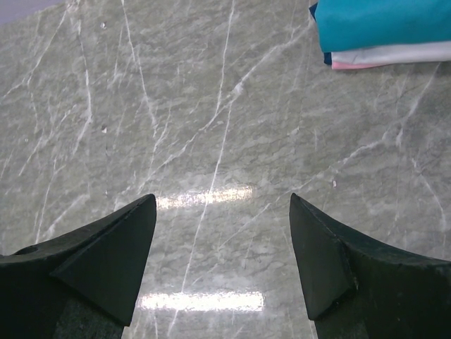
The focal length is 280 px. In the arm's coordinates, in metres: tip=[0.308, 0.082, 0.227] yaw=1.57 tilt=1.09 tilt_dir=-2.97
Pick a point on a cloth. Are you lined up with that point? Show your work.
Cloth: pixel (349, 24)
Spot straight below the gripper: (282, 213)
Offset right in the picture ≈ 0.089 m
Offset up in the picture ≈ 0.188 m
Picture right, in the arm's axes = (cos(yaw), sin(yaw)) = (cos(1.57), sin(1.57)) = (0.001, 1.000)
Picture up, in the arm's axes = (-sin(yaw), cos(yaw)) = (-1.000, 0.001)
Move = offset right × picture right + offset up × picture up = 0.089 × (0.001, 1.000) + 0.188 × (-1.000, 0.001) = (-0.188, 0.089) m
New position = tip + move = (0.308, 0.082) + (-0.188, 0.089) = (0.120, 0.171) m
Distance to move = √((-0.188)² + 0.089²) = 0.208 m
Lined up (within 0.02 m)? 0.208 ≥ 0.02, so no
